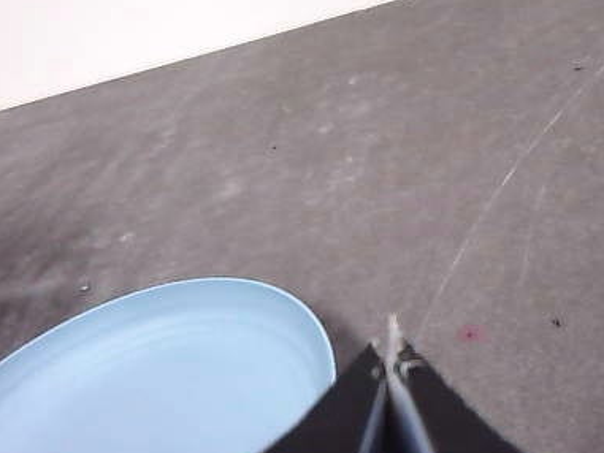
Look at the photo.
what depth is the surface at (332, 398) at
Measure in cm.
Around 10.3 centimeters
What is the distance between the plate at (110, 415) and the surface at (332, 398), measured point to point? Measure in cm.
Around 25.9 centimeters
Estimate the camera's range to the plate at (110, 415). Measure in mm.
Around 338 millimeters
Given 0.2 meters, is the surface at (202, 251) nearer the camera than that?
No
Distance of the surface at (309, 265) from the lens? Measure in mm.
Around 392 millimeters
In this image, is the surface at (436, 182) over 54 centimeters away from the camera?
No
